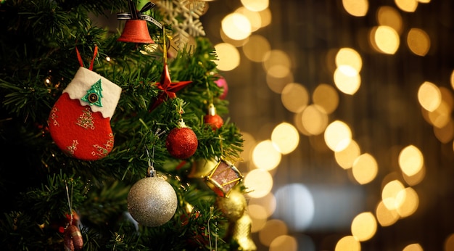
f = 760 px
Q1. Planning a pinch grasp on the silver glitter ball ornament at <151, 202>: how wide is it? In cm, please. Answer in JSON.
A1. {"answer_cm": 5.9}

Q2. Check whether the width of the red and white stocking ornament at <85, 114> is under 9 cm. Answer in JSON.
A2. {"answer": true}

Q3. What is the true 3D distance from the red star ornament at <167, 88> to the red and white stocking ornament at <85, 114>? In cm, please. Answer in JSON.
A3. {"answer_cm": 11.6}

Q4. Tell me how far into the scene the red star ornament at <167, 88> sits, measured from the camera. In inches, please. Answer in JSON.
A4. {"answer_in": 38.4}

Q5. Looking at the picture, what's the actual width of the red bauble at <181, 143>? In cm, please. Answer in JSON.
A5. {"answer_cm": 3.8}

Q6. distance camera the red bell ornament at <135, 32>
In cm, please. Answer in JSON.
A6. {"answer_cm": 93.5}

